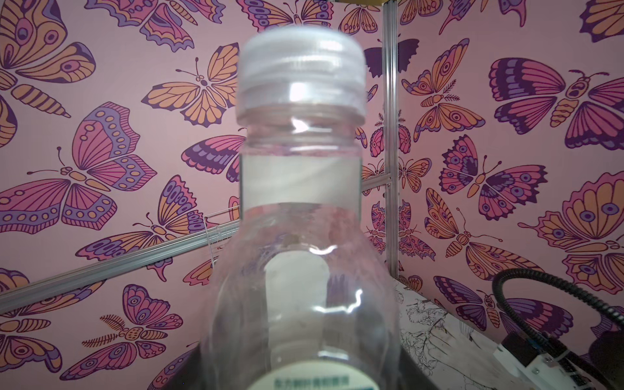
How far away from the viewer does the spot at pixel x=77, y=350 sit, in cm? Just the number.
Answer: 49.5
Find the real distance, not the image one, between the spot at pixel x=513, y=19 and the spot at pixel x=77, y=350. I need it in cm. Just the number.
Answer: 119.6
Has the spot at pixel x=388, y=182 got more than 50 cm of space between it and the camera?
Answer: yes
